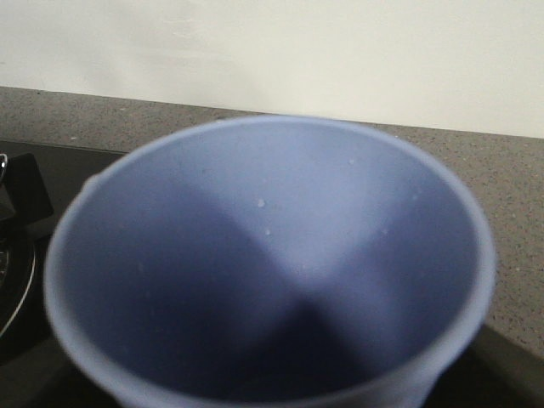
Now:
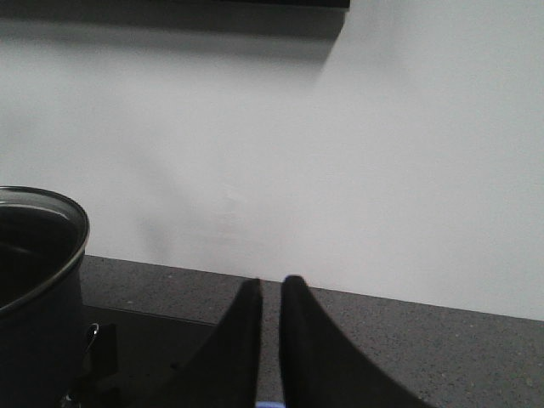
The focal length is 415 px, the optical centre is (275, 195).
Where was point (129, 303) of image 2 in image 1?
[73, 139]
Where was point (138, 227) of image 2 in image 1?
[72, 47]
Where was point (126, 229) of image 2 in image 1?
[58, 50]
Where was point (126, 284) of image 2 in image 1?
[68, 119]
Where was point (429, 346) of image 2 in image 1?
hidden
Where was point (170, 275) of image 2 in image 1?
[123, 108]
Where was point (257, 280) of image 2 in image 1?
[230, 109]
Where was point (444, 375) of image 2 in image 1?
hidden
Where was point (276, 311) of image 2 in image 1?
hidden
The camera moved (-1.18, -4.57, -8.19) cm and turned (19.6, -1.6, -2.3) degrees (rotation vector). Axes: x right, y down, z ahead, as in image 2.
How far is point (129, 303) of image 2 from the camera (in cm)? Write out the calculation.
In image 1: (73, 139)
Lens distortion: small
With the camera's turn undone = (73, 139) rotated by (-19.6, 1.6, 2.3) degrees = (85, 274)
Disparity in x = 85 - 129 = -44 px
Pixels from centre = 85 - 275 = -190 px
Depth = (focal length * move right - pixels from centre * move ahead) / disparity = (415 * (-1.18) - (-190) * (-8.19)) / (-44) = (-489.7 - 1556.1) / (-44) = -2045.8 / (-44) = 46.5 cm
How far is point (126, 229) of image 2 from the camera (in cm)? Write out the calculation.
In image 1: (58, 50)
Lens distortion: small
With the camera's turn undone = (58, 50) rotated by (-19.6, 1.6, 2.3) degrees = (88, 191)
Disparity in x = 88 - 126 = -38 px
Pixels from centre = 88 - 275 = -187 px
Depth = (focal length * move right - pixels from centre * move ahead) / disparity = (415 * (-1.18) - (-187) * (-8.19)) / (-38) = (-489.7 - 1531.53) / (-38) = -2021.23 / (-38) = 53.2 cm
